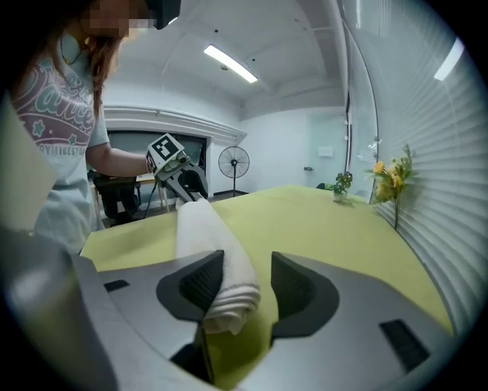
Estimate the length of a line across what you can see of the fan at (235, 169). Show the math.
Real size ≈ 68.8 cm
Edge pixels: (224, 175), (248, 163)
Size in the image = sqrt((248 - 224)^2 + (175 - 163)^2) = 27 px
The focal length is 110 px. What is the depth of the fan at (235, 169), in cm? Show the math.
Distance = focal length * real size / size in the image = 110 * 68.8 / 27 = 280.3 cm
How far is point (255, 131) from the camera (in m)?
3.199
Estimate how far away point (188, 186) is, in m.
0.334
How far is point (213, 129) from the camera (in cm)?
286.8
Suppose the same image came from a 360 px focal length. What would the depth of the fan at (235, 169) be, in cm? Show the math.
Distance = focal length * real size / size in the image = 360 * 68.8 / 27 = 917.3 cm
